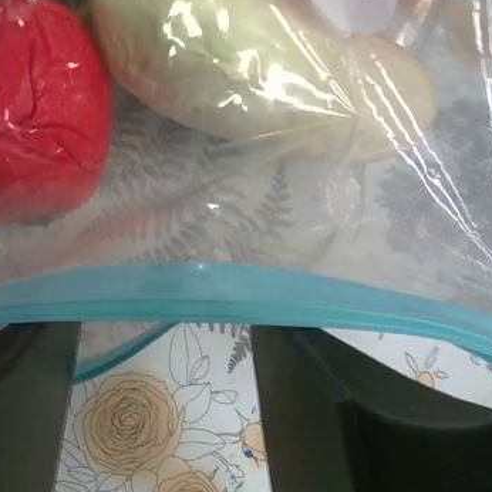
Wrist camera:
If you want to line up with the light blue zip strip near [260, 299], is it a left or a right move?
For the light blue zip strip near [260, 299], it's right.

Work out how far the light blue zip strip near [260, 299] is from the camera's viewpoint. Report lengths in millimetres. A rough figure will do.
128 mm.

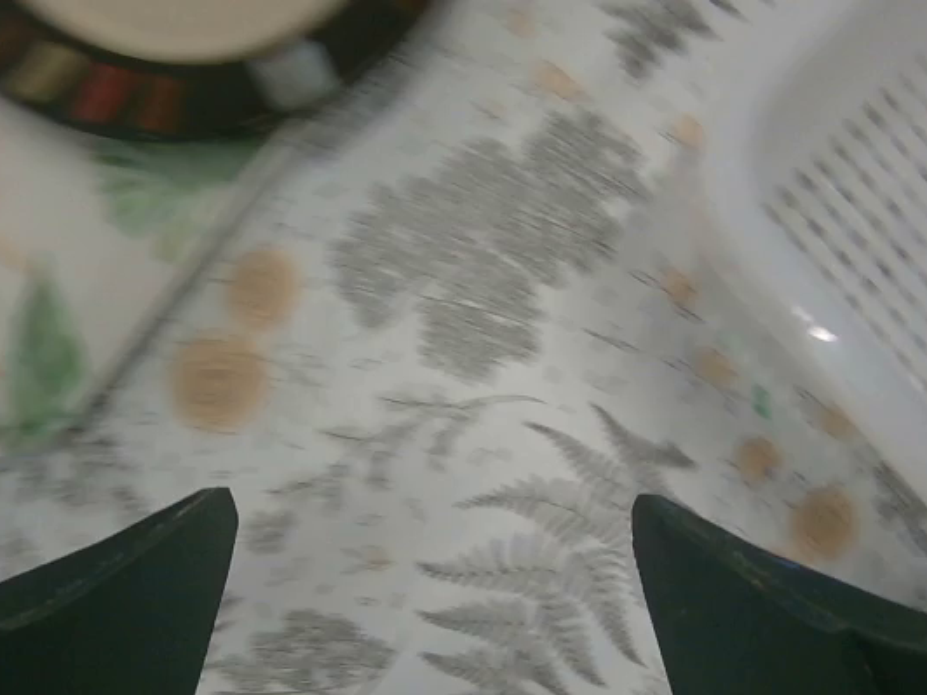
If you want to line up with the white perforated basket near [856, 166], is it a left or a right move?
For the white perforated basket near [856, 166], it's right.

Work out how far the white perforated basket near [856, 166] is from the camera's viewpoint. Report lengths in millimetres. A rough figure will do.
276 mm.

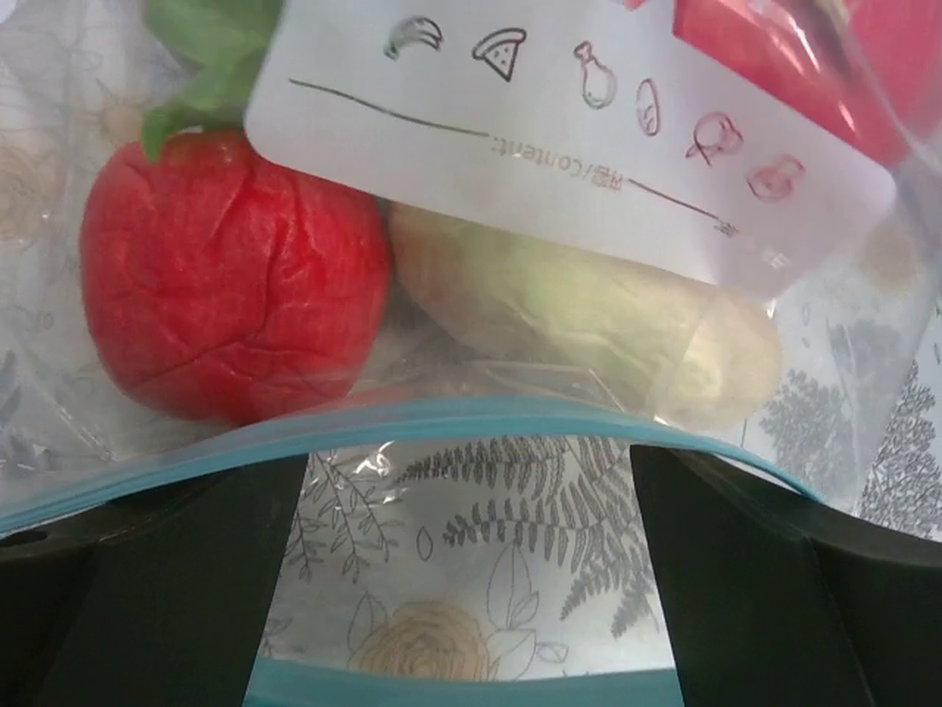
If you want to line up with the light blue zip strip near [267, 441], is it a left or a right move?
For the light blue zip strip near [267, 441], it's left.

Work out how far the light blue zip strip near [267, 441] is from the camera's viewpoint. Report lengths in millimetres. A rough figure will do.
126 mm.

